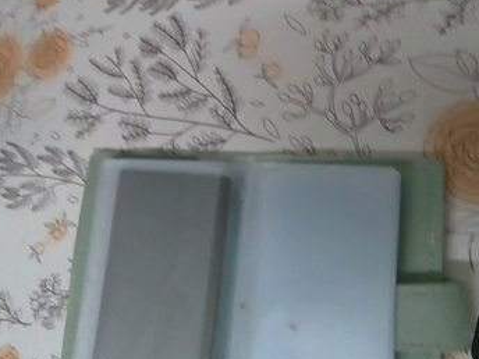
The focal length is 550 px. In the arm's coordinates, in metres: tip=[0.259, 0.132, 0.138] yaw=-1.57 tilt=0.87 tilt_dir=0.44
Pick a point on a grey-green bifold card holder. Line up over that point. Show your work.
Grey-green bifold card holder: pixel (263, 292)
Spot straight below the gripper: (355, 311)
Offset right in the image ≈ -0.035 m
Offset up in the image ≈ 0.007 m
Image right, in the arm's axes = (cos(yaw), sin(yaw)) = (cos(-1.57), sin(-1.57)) = (0.001, -1.000)
Image up, in the arm's axes = (-sin(yaw), cos(yaw)) = (1.000, 0.001)
Move = offset right × image right + offset up × image up = -0.035 × (0.001, -1.000) + 0.007 × (1.000, 0.001) = (0.007, 0.035) m
Goal = tip + move = (0.259, 0.132) + (0.007, 0.035) = (0.266, 0.167) m
Distance to move = √(0.007² + 0.035²) = 0.036 m
Lined up to begin with (within 0.02 m)? 0.036 ≥ 0.02, so no
